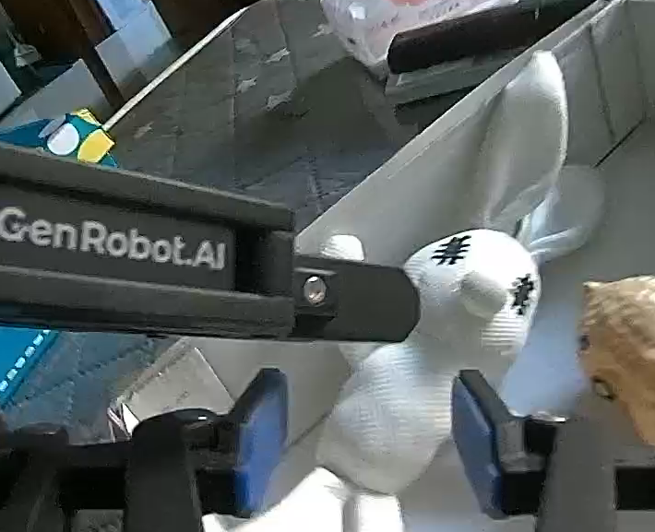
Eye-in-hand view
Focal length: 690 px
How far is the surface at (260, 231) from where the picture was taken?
Around 9.1 cm

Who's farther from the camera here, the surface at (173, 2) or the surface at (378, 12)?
The surface at (173, 2)

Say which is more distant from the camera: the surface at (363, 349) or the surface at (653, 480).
The surface at (363, 349)

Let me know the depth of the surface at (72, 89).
Around 313.5 cm

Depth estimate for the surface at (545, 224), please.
Around 25.2 cm

